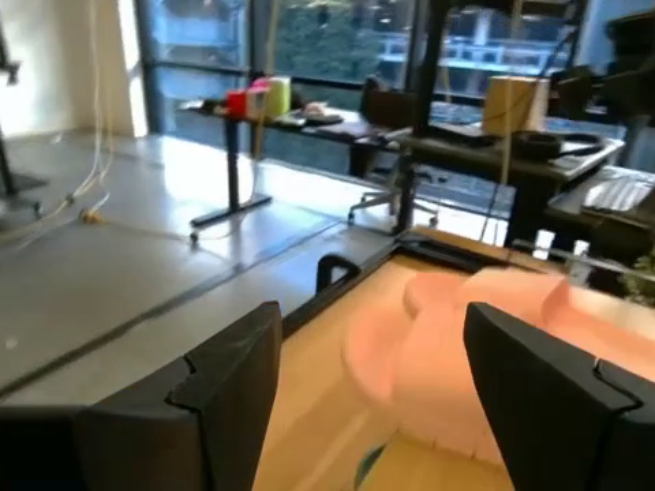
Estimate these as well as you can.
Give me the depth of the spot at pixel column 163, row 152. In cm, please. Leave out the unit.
457.1
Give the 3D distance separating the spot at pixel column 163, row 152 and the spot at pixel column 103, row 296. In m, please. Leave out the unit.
2.726
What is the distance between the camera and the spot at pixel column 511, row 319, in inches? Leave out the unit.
3.7
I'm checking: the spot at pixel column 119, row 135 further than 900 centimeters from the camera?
no
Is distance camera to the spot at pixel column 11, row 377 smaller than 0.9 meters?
no
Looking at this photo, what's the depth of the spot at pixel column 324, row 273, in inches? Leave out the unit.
30.1
